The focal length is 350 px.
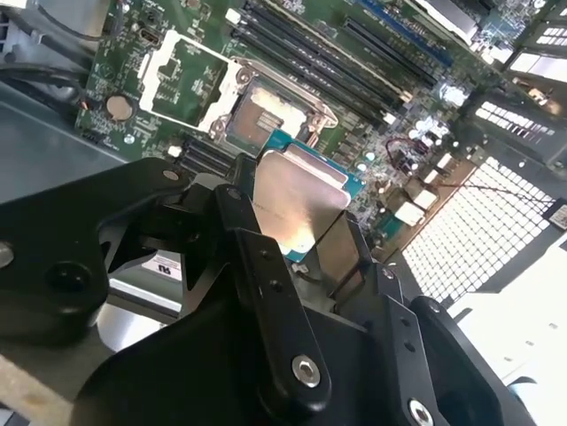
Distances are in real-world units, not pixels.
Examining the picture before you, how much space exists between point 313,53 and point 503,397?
0.832ft

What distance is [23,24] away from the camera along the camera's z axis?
26.6 cm

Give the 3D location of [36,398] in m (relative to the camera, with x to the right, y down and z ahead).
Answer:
(-0.038, 0.029, 0.054)

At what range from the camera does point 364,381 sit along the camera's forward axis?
0.241 feet

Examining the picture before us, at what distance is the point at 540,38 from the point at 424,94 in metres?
0.087

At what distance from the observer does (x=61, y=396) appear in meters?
0.052

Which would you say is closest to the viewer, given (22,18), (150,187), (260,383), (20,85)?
(260,383)

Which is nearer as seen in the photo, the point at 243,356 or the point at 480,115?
the point at 243,356

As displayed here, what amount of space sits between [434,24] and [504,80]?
0.061 metres

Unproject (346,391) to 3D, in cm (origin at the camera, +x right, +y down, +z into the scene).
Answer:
(1.3, 3.5, 6.9)

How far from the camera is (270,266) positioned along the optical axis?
0.083 metres

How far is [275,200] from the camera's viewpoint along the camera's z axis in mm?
145

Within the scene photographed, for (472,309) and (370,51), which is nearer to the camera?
(472,309)

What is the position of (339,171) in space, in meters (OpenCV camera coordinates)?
(0.023, -0.016, 0.142)

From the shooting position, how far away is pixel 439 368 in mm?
97

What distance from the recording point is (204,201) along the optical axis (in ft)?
0.358

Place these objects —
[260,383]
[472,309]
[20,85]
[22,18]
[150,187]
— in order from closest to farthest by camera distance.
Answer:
[260,383] < [150,187] < [472,309] < [22,18] < [20,85]

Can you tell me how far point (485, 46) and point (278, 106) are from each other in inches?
6.74

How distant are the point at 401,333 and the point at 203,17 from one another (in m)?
0.264

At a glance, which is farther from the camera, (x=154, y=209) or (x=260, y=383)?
(x=154, y=209)

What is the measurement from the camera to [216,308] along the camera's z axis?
77 mm

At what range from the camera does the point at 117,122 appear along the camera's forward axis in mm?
297

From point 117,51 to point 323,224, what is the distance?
230 mm
